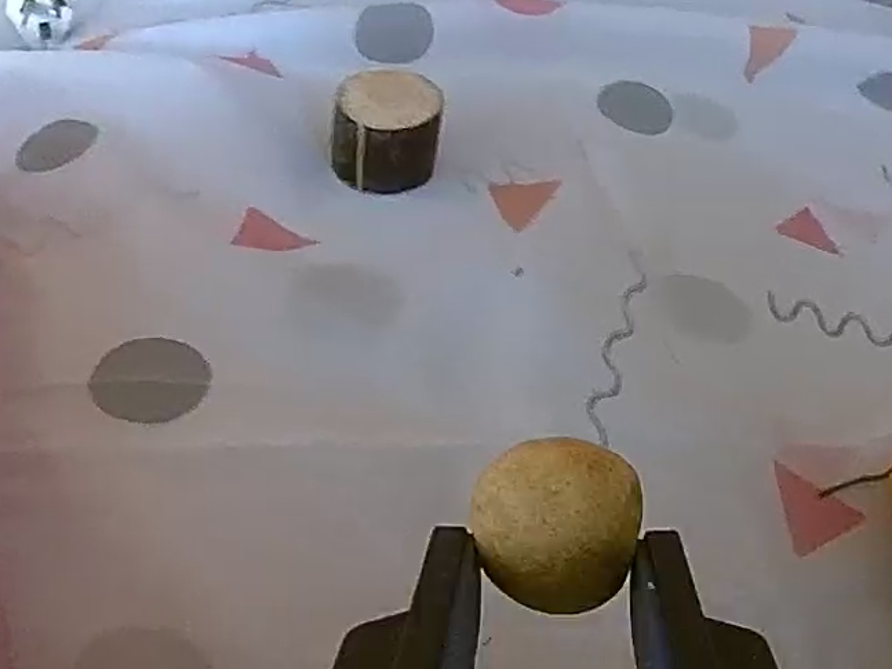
will need to grip the small tan fruit seen at column 553, row 516, how wide is it
In cm, please.

I'd put it at 2.4 cm.

